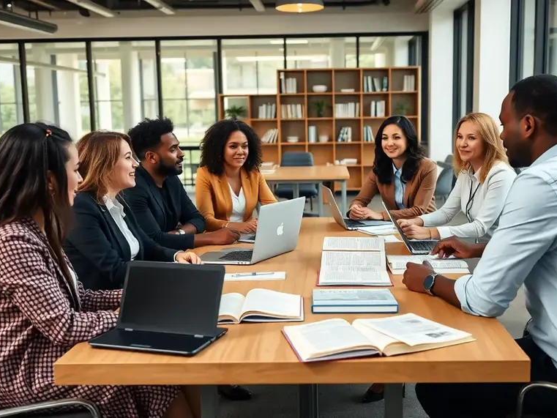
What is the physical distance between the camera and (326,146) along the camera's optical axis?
415 inches

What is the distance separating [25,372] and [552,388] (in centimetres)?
137

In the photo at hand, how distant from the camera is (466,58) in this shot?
9.36 metres

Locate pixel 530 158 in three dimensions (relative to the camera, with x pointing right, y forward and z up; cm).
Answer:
(74, 183, 15)

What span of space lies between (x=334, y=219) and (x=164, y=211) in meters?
0.97

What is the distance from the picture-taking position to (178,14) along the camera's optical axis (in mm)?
10781

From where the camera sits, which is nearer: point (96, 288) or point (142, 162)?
point (96, 288)

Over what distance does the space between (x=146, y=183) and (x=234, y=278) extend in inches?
47.0

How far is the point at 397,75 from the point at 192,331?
364 inches

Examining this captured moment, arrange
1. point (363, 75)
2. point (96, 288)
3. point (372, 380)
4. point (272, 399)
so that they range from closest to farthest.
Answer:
1. point (372, 380)
2. point (96, 288)
3. point (272, 399)
4. point (363, 75)

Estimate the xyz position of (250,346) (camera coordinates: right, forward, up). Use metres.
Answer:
(-0.07, 1.57, -0.34)

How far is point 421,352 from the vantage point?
4.93 feet

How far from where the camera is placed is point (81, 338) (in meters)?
1.65

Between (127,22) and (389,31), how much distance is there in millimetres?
4428

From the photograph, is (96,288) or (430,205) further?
(430,205)

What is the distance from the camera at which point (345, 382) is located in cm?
147

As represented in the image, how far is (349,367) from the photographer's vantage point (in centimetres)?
146

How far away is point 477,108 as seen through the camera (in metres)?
7.07

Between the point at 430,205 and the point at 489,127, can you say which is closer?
the point at 489,127

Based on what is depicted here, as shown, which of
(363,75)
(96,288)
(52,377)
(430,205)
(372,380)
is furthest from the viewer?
(363,75)

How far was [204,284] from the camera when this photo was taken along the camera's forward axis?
1.61 meters

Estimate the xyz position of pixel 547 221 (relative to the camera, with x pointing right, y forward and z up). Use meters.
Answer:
(0.71, 1.65, -0.03)

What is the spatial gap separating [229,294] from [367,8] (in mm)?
9469
